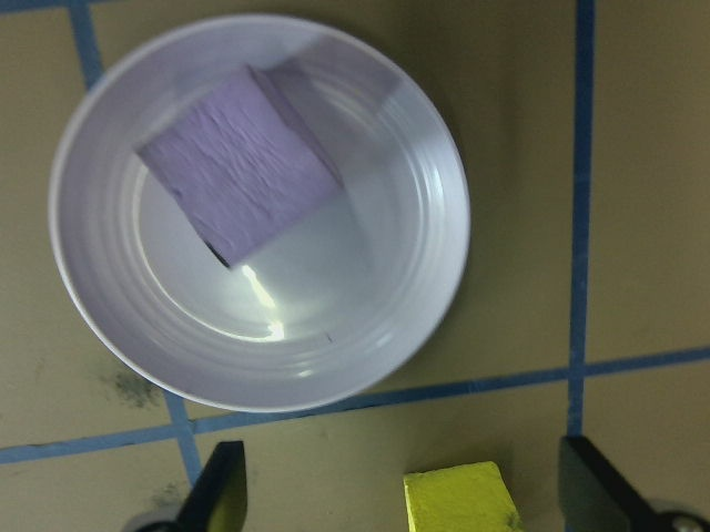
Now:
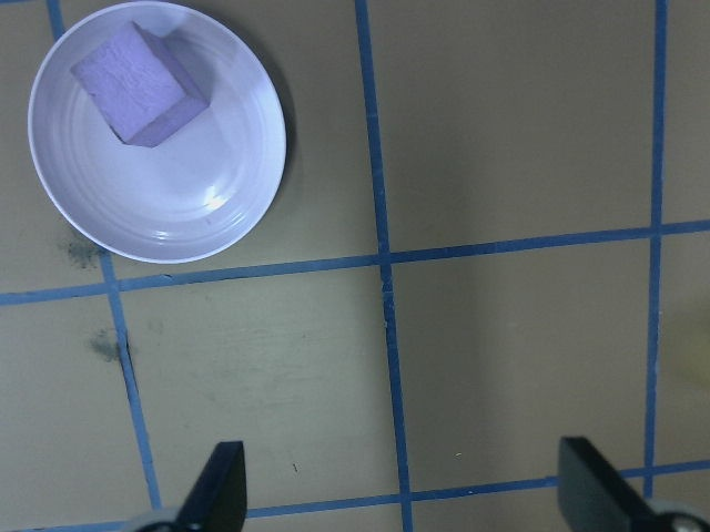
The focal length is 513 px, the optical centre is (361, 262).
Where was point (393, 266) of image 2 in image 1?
[586, 380]
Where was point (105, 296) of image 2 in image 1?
[174, 441]
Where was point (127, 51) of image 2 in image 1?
[236, 114]
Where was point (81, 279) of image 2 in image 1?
[138, 422]
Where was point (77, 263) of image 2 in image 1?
[130, 400]
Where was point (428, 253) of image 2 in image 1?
[636, 363]
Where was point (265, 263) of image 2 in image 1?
[408, 387]
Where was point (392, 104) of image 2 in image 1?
[613, 160]
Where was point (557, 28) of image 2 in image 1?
out of view
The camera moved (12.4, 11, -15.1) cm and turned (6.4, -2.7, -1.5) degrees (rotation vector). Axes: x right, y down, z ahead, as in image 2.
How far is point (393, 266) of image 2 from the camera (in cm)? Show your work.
Match in image 1: (586, 380)
Lens distortion: small
Without the rotation = (586, 380) rotated by (-6.4, 2.7, 1.5) degrees = (620, 452)
Parallax in x = 620 - 393 = 227 px
Pixels from centre = 620 - 361 = 259 px
Depth = (focal length * move right - pixels from centre * move ahead) / parallax = (513 * 12.4 - 259 * (-15.1)) / 227 = (6361.2 - (-3910.9)) / 227 = 10272.1 / 227 = 45.3 cm
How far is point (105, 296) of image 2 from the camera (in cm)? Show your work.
Match in image 1: (174, 441)
Lens distortion: small
Without the rotation = (174, 441) rotated by (-6.4, 2.7, 1.5) degrees = (188, 500)
Parallax in y = 500 - 296 = 204 px
Pixels from centre = 500 - 262 = 238 px
Depth = (focal length * move down - pixels from centre * move ahead) / parallax = (513 * 11 - 238 * (-15.1)) / 204 = (5643 - (-3593.8)) / 204 = 9236.8 / 204 = 45.3 cm
